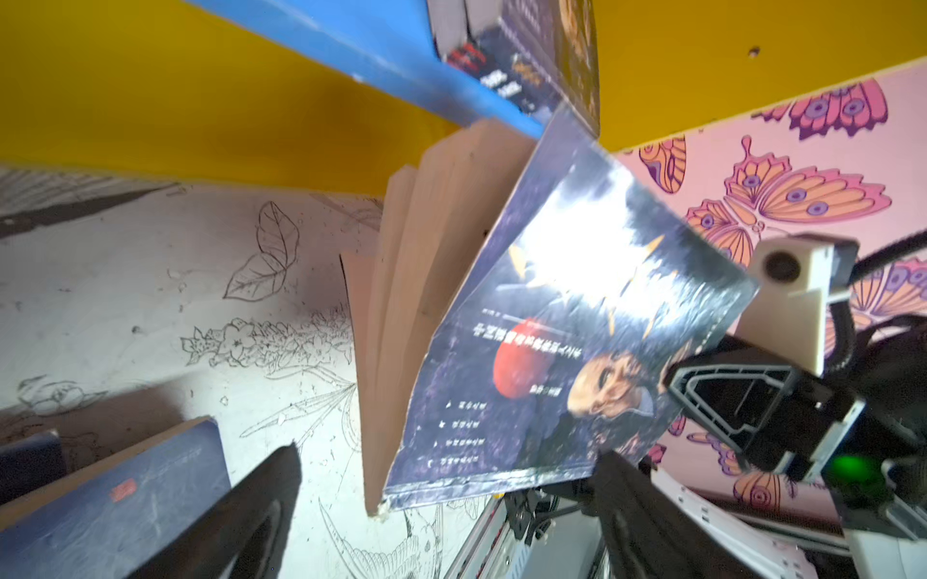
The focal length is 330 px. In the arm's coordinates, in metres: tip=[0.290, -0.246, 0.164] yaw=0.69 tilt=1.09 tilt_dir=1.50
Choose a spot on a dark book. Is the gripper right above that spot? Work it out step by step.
Dark book: at (94, 523)
Where the gripper would land: (397, 460)
Error right in the picture ≈ -0.050 m
Error up in the picture ≈ -0.023 m
Picture right, in the arm's axes = (cos(yaw), sin(yaw)) = (cos(0.69), sin(0.69)) = (0.771, 0.637)
Picture up, in the arm's axes = (-sin(yaw), cos(yaw)) = (-0.637, 0.771)
Move = error right · picture right + error up · picture up = -0.050 · (0.771, 0.637) + (-0.023) · (-0.637, 0.771) = (-0.024, -0.050) m
Goal = tip + move = (0.290, -0.246) + (-0.024, -0.050) = (0.266, -0.296) m
Distance to move = √((-0.024)² + (-0.050)²) = 0.055 m
Lined up (within 0.02 m)? 0.055 ≥ 0.02, so no
